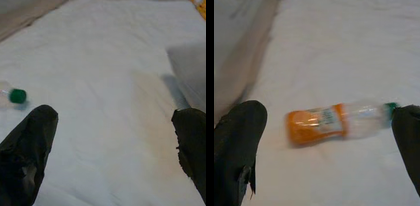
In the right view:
Check whether the small plastic bottle located at (338, 122) lies at a greater depth than pixel (329, 63). (yes/no)
Answer: No
How far off is pixel (227, 155) from whoever took this picture, in meters? Tell me briefly.
Answer: The camera's distance to pixel (227, 155) comes out to 0.062 m.
Compared with pixel (217, 141), is pixel (248, 61) farther from the camera? (yes/no)
Answer: Yes
Depth of pixel (359, 33) from the viewer, in meters? Tell me briefly.
Answer: Along the camera's viewing axis, pixel (359, 33) is 0.615 m out.
depth check: pixel (303, 12) vs pixel (364, 149), which is farther
Answer in a sentence.
Answer: Depth comparison of pixel (303, 12) and pixel (364, 149): the farther is pixel (303, 12).
Measure pixel (227, 155) to the small plastic bottle located at (338, 122), straight line. Report lengths in meters. Answer in a sentence.
Answer: From pixel (227, 155) to the small plastic bottle located at (338, 122) it is 0.264 m.
In the actual world, pixel (248, 61) is how far from pixel (364, 149), in meters? Tell me briefly.
Answer: The straight-line distance between pixel (248, 61) and pixel (364, 149) is 0.387 m.
